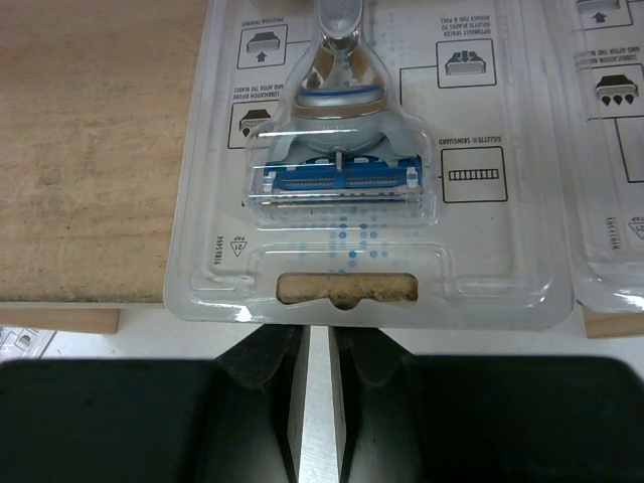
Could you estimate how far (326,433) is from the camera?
0.29 m

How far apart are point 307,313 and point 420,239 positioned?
34mm

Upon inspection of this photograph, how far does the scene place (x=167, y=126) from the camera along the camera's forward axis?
125 mm

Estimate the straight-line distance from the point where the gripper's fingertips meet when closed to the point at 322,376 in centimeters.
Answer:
17.4

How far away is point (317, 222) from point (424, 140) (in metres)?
0.03

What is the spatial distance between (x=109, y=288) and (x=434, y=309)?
0.292ft

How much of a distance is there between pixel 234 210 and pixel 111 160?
0.154ft

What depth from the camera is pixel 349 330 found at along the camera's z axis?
0.321ft

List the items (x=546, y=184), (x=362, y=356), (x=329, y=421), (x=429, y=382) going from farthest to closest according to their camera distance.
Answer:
(x=329, y=421)
(x=546, y=184)
(x=362, y=356)
(x=429, y=382)

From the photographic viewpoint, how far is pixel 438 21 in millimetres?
117

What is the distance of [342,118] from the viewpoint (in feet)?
0.33

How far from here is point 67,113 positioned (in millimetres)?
132

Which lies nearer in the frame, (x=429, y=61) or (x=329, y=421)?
(x=429, y=61)

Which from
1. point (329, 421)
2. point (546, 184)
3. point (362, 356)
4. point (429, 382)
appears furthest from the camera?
point (329, 421)

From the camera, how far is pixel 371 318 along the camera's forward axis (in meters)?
0.10

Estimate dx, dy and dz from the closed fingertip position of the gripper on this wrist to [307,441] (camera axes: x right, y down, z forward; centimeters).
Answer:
(-0.6, 12.9, 14.1)

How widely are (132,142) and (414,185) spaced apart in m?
0.09

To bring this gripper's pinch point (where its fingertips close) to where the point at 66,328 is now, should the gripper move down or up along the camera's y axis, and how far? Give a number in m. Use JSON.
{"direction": "down", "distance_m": 0.046}

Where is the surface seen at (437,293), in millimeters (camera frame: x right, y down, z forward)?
(29, 13, 97)

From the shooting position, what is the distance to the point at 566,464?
0.092ft

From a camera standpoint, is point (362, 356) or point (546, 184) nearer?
point (362, 356)

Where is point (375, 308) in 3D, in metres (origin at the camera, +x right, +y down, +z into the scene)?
(0.014, 0.017, 0.098)

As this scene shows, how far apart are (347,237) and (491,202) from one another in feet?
0.12

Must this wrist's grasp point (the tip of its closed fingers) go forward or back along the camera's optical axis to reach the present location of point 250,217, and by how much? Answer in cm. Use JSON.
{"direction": "back", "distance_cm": 3.9}

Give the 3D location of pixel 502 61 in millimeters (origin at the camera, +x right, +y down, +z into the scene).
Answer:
(52, -51, 112)

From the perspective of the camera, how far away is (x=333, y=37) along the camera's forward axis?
0.11 metres

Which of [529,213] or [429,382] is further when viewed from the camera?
[529,213]
